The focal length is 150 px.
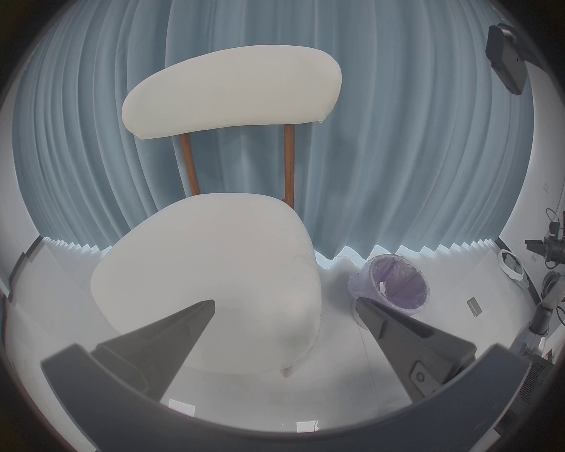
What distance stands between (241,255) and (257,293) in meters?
0.075

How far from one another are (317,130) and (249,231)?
0.375m

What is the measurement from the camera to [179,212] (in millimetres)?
324

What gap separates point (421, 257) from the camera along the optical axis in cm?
78.1

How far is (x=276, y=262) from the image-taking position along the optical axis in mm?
233

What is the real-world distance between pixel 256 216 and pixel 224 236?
0.086m

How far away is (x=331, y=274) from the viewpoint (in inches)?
28.12

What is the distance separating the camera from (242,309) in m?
0.177

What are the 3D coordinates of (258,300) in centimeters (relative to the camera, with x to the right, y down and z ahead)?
(-3.2, 9.5, 18.5)

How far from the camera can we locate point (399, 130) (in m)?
0.414

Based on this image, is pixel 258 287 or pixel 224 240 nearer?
pixel 258 287

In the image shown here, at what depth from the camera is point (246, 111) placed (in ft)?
0.916

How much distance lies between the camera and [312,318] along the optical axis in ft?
0.575

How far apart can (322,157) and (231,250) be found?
1.439 ft

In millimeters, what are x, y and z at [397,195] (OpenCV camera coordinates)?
(497, -137, 562)

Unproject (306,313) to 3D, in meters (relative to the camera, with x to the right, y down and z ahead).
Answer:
(0.030, 0.110, 0.176)

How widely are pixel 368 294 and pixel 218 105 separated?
64.5 cm

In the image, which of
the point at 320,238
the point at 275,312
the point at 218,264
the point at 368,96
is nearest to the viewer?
the point at 275,312

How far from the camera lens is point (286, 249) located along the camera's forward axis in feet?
0.848

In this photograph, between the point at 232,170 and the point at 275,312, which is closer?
the point at 275,312

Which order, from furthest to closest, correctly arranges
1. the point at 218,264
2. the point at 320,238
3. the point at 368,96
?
the point at 320,238
the point at 368,96
the point at 218,264

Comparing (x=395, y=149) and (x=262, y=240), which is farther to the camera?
(x=395, y=149)

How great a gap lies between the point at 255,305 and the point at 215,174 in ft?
1.636
